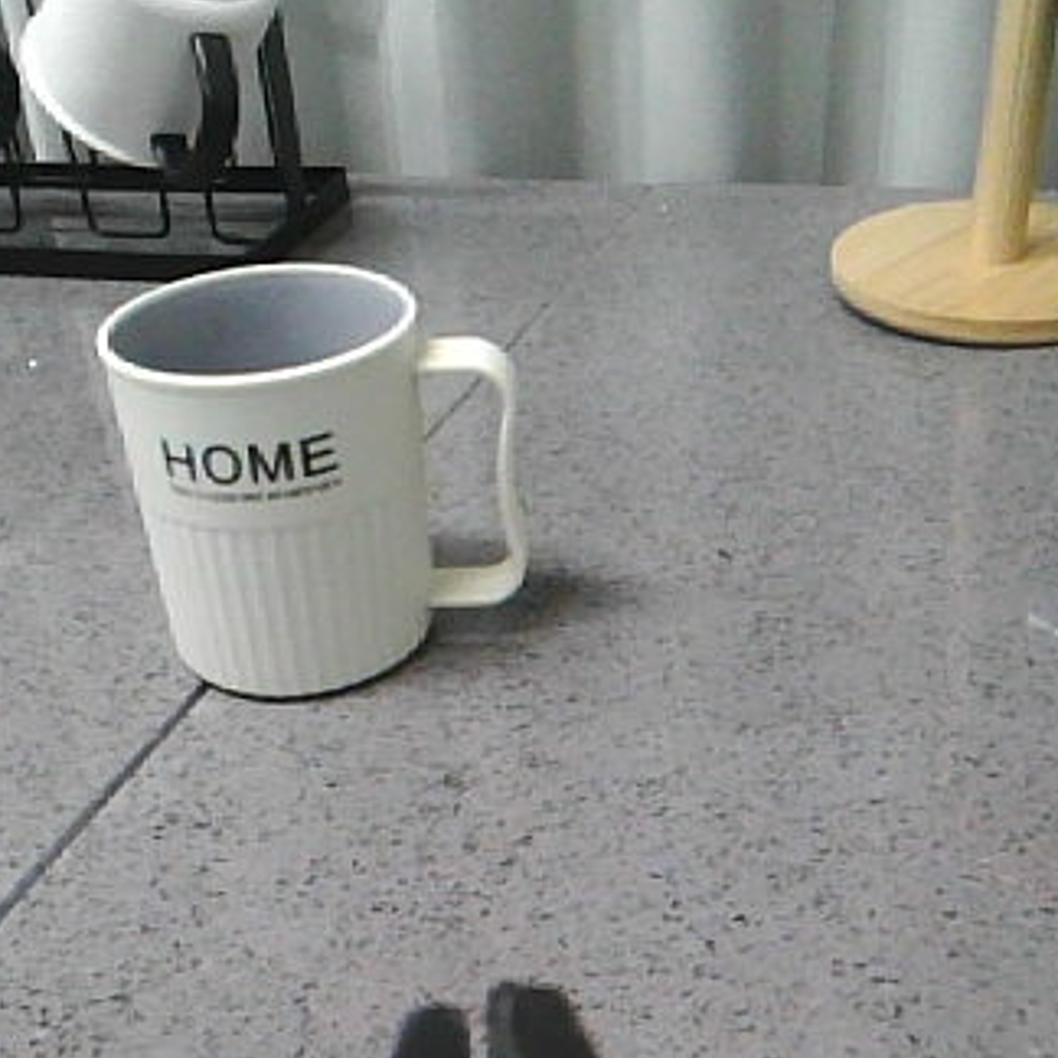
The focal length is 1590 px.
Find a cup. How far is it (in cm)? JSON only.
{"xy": [266, 380], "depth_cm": 37.2}
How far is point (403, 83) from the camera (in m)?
0.82
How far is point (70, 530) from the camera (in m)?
0.53
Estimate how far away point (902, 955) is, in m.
0.33
